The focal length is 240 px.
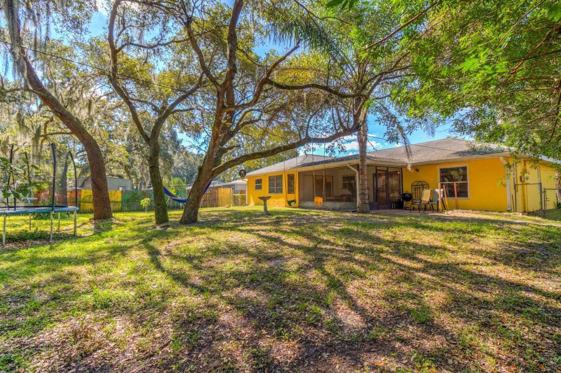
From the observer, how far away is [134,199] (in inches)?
585

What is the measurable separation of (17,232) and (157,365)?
7182 millimetres

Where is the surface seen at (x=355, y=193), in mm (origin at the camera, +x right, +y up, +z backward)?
(4258, -410, -13648)

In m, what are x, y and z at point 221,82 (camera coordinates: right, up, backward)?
(-2.10, 3.67, -8.54)

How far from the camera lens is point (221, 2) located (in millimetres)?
6941

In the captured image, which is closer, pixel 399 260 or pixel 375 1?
pixel 399 260

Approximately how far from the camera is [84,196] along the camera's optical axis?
513 inches

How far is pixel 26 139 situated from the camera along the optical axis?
26.9 feet

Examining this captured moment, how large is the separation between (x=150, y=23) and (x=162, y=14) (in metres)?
0.55

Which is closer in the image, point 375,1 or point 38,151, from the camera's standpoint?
point 375,1

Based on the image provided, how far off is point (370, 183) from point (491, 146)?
4.70 metres

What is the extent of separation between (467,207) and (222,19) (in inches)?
440

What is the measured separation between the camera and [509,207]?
28.3 feet

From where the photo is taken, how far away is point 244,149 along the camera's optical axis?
13.8 metres

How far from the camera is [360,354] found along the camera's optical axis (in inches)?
67.7

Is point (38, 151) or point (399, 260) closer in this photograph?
point (399, 260)

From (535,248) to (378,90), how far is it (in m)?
5.96

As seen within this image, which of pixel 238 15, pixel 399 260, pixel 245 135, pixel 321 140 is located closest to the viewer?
pixel 399 260

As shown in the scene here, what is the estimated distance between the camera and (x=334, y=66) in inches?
221

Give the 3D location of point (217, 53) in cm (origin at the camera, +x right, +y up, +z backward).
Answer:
(-207, 436, -787)

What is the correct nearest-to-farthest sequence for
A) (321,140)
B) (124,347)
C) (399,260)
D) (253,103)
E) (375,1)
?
(124,347), (399,260), (375,1), (253,103), (321,140)

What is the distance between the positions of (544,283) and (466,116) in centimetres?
395

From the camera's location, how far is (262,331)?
6.55 feet
